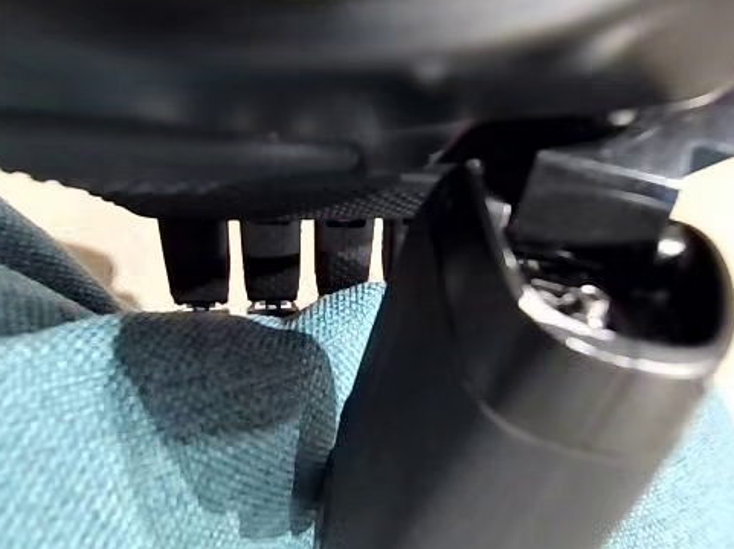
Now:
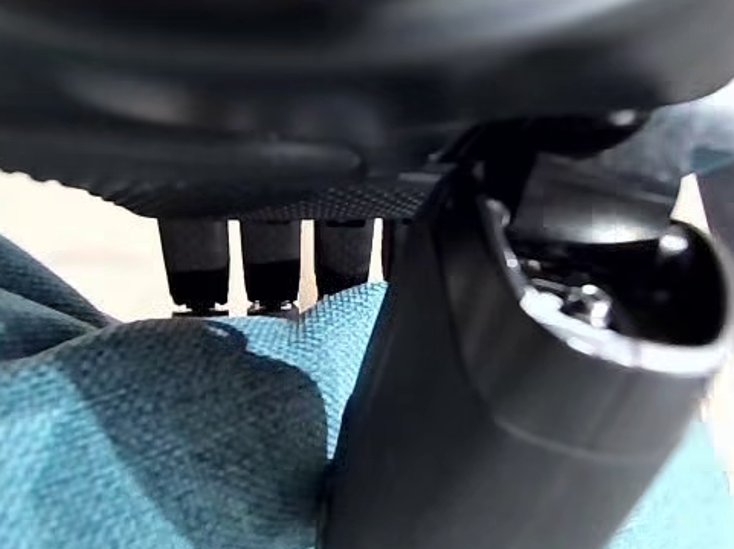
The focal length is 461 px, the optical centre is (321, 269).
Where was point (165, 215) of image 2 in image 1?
on the gripper
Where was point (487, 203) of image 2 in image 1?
on the gripper
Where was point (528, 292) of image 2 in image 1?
on the gripper
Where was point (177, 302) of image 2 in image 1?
on the gripper
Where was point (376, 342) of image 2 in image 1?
on the gripper
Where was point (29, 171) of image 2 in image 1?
on the gripper
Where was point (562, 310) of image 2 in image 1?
on the gripper
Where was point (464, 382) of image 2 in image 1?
on the gripper
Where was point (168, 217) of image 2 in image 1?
on the gripper
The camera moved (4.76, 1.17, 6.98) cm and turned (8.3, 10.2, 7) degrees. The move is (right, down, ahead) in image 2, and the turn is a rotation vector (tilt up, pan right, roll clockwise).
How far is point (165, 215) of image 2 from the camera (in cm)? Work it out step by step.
In image 1: it moves with the camera, so can't triangulate
Depth by eye ≈ 9.2 cm
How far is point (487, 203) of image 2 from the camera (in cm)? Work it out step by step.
In image 1: it moves with the camera, so can't triangulate
Depth by eye ≈ 6.4 cm
